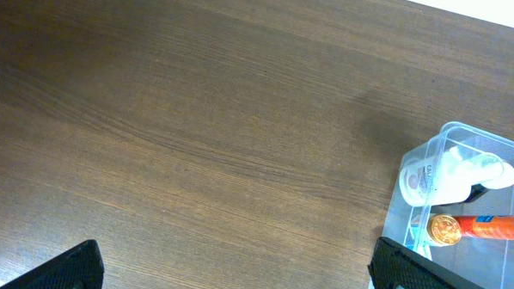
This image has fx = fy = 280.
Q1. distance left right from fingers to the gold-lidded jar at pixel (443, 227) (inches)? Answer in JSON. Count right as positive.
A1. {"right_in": 10.6}

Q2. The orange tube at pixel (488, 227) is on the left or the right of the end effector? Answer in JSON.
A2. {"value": "right"}

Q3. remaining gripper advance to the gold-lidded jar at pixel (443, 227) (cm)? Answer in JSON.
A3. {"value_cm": 21.6}

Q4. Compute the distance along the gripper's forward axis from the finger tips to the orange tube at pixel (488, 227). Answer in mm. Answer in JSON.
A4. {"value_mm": 191}

